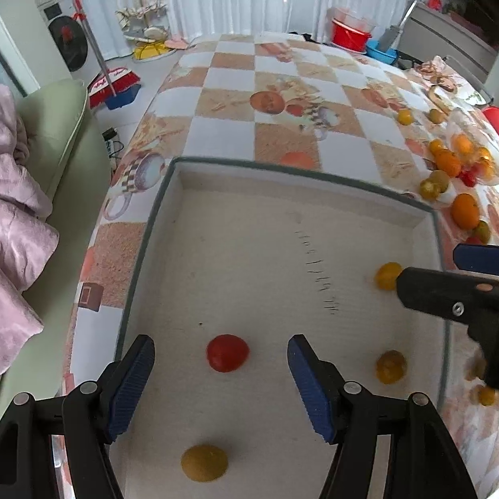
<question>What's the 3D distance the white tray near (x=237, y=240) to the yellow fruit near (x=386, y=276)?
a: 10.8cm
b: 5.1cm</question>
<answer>a: 10.8cm</answer>
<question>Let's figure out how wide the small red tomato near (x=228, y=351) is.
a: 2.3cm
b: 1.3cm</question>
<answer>a: 2.3cm</answer>
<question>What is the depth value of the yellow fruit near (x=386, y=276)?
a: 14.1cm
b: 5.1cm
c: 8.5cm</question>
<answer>a: 14.1cm</answer>
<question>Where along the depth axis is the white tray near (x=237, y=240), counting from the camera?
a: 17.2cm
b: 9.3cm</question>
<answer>a: 17.2cm</answer>
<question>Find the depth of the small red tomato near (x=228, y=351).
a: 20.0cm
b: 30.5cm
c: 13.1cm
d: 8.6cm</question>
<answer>c: 13.1cm</answer>
